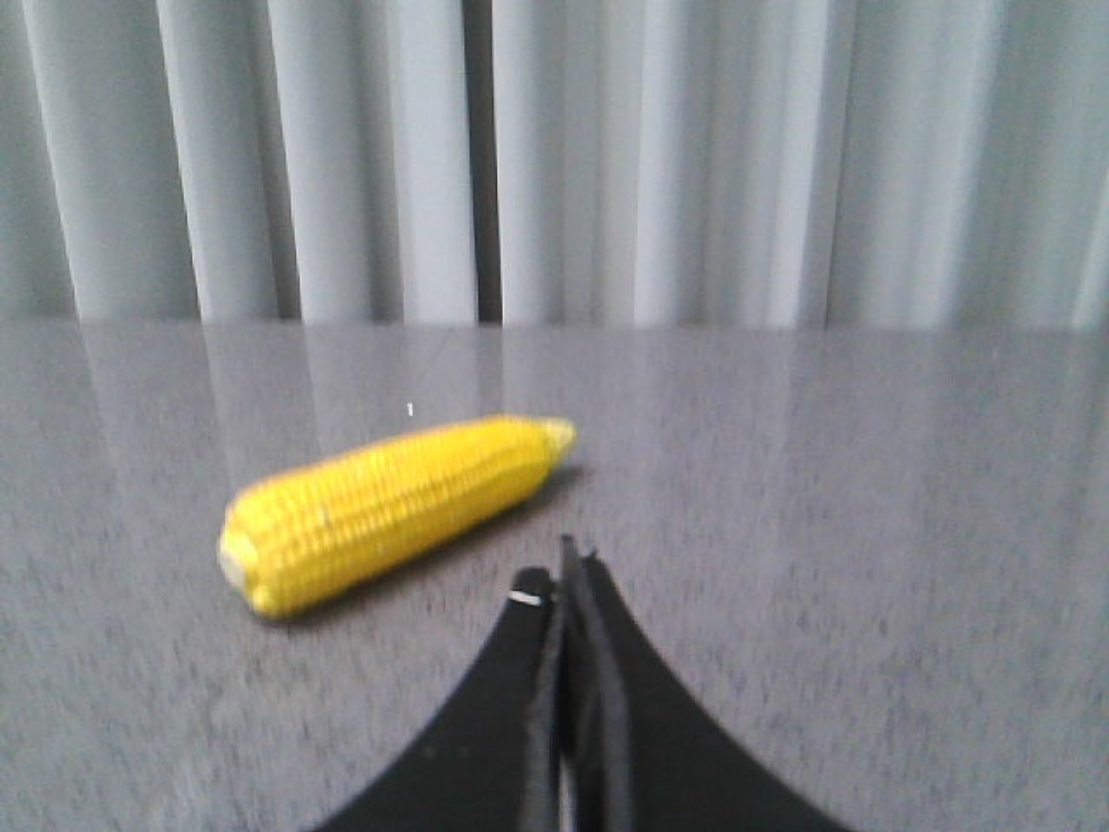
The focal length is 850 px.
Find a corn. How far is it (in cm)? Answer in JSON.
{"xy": [390, 507], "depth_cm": 34.2}
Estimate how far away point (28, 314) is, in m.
0.77
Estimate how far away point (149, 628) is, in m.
0.33
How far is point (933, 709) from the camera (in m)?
0.28
